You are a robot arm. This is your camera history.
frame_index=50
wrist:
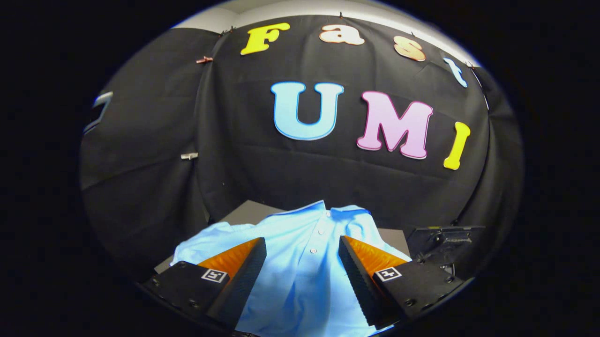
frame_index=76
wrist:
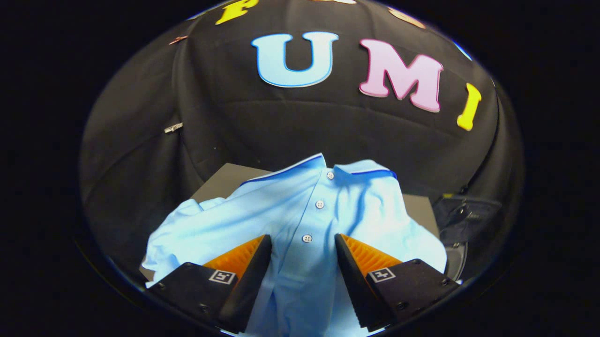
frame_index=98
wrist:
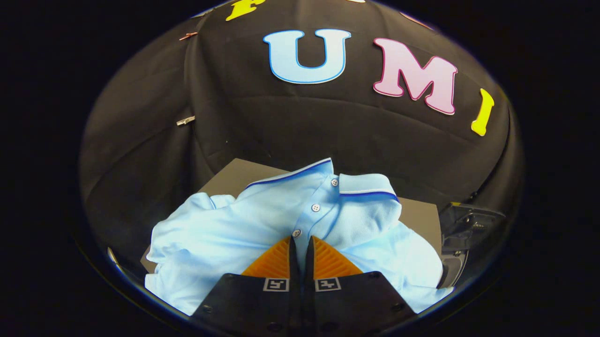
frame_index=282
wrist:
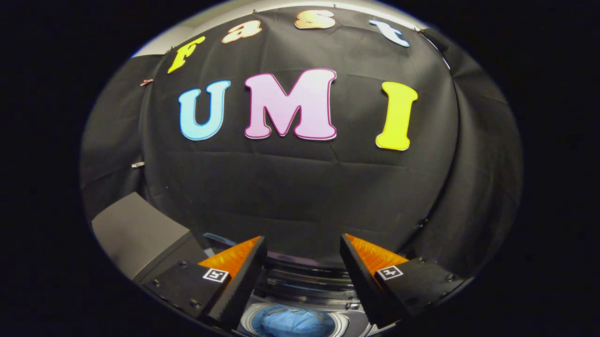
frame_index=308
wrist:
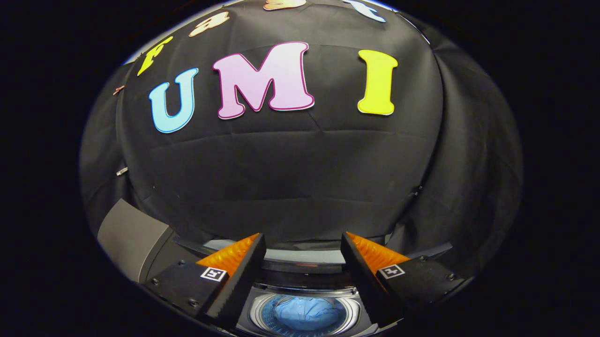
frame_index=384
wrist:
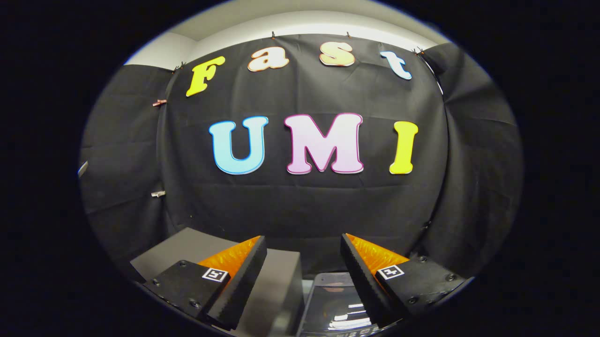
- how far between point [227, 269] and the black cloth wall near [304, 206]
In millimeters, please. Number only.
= 672
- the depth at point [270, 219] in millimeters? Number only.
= 766
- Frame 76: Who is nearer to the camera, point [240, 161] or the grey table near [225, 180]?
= grey table near [225, 180]
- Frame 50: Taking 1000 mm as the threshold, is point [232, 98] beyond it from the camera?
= no
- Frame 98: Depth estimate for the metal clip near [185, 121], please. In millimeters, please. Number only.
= 574
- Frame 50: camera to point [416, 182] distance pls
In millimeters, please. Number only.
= 621
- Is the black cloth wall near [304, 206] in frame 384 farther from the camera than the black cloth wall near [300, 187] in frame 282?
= yes
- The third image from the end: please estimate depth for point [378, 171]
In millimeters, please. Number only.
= 542
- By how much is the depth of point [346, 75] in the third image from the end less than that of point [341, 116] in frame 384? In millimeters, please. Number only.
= 206
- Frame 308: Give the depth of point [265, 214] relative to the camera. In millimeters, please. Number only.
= 732
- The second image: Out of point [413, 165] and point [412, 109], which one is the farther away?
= point [413, 165]
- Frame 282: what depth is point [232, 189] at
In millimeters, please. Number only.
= 659
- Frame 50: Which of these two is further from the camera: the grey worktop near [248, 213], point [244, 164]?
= point [244, 164]
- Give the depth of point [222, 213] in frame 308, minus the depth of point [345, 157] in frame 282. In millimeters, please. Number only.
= 201
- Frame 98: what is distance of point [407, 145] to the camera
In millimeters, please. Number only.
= 530
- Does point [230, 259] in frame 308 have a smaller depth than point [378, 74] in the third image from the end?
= yes
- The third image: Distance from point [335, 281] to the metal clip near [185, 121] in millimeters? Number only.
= 892
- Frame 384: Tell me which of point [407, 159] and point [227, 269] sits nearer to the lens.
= point [227, 269]
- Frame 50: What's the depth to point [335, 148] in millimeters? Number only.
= 667
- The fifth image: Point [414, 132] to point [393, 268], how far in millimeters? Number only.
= 651
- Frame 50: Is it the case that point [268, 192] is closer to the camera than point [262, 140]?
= no
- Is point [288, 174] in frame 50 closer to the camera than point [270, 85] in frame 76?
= no
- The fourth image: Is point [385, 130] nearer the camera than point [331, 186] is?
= yes
